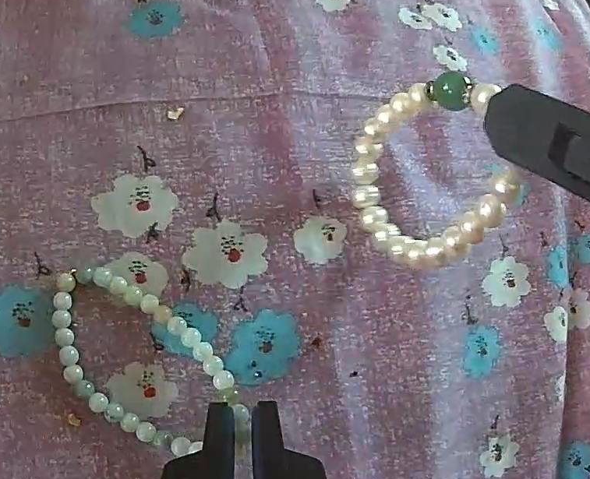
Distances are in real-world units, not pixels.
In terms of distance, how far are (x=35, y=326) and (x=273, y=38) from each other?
0.150 m

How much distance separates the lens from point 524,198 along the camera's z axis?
0.720 ft

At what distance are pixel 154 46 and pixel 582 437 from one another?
25.5 cm

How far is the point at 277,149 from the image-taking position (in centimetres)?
17.7

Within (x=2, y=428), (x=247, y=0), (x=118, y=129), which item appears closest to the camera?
(x=2, y=428)

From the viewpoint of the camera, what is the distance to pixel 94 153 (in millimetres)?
153

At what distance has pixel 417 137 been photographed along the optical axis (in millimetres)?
205

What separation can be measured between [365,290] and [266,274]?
1.48 inches

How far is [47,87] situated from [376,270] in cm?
14.0

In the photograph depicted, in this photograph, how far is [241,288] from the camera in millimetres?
155

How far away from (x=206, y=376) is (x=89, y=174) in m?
0.078

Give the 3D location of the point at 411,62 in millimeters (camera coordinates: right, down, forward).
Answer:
(59, -88, 222)

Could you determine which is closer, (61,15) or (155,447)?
(155,447)

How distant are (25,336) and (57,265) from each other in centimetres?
2.4

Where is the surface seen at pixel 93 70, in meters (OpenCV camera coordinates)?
(-0.074, -0.066, 0.162)

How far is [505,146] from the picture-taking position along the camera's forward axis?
107 mm

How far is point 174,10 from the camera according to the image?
7.27 inches

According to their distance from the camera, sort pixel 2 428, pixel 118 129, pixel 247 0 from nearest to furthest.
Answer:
1. pixel 2 428
2. pixel 118 129
3. pixel 247 0

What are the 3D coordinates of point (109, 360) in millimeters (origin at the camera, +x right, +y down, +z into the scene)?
(-56, 36, 133)

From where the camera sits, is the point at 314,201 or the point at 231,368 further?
the point at 314,201

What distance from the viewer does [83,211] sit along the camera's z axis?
0.145m

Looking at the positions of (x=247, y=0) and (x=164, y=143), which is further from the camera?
(x=247, y=0)

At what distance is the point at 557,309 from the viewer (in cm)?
20.2
